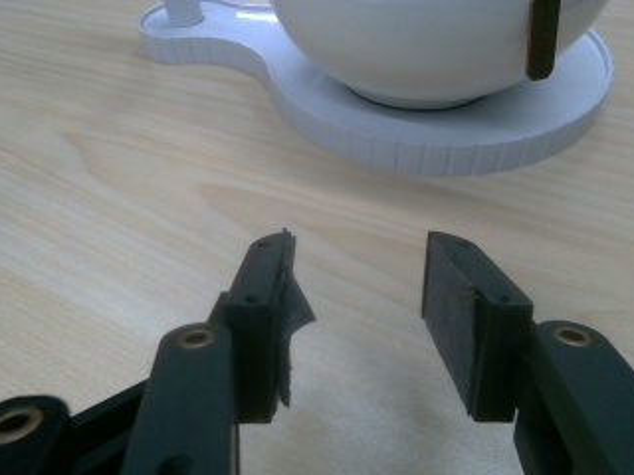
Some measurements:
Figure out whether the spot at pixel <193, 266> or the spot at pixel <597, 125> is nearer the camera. The spot at pixel <193, 266>.
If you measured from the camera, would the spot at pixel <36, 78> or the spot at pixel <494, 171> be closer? The spot at pixel <494, 171>.
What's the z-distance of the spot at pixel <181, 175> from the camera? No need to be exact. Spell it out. One hundred eighty-five millimetres.
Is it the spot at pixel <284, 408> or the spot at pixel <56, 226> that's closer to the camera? The spot at pixel <284, 408>.
